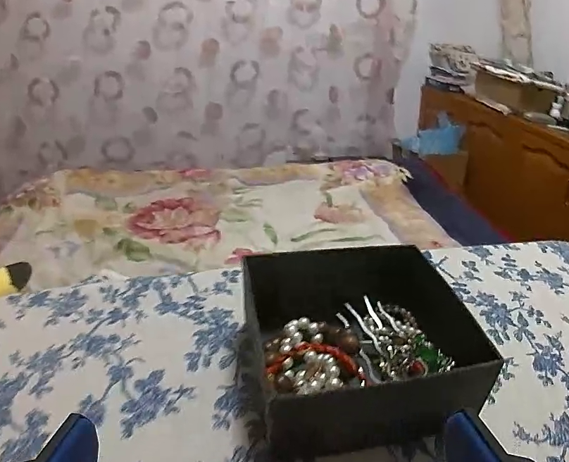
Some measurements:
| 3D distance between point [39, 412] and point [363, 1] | 220 centimeters |
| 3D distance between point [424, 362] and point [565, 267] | 28 centimeters |
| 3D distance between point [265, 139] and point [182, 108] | 44 centimeters |
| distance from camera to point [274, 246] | 101 centimeters |
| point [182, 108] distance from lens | 200 centimeters |
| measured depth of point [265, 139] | 217 centimeters |
